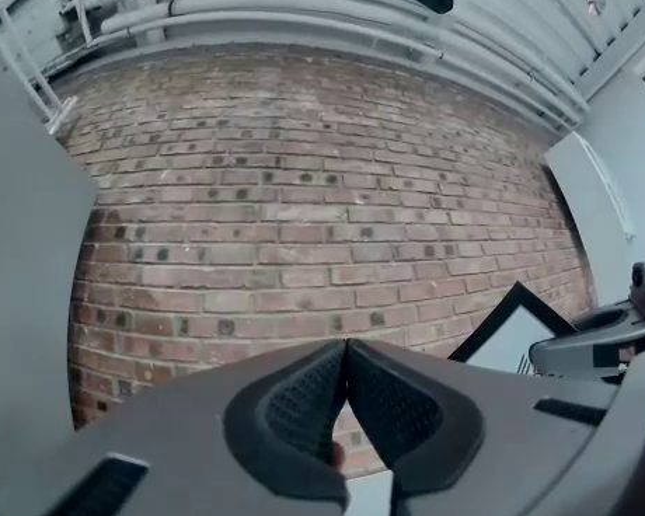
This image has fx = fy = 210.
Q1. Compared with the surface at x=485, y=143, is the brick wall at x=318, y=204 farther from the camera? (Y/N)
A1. N

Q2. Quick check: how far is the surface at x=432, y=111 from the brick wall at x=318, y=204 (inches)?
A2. Roughly 34.7 inches.

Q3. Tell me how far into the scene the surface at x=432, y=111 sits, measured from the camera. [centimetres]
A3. Close to 86.9 centimetres.

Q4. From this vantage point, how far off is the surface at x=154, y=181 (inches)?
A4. The surface at x=154, y=181 sits about 22.5 inches away.

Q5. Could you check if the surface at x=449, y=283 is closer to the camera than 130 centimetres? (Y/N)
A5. Y

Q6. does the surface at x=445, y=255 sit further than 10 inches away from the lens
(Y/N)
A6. Y

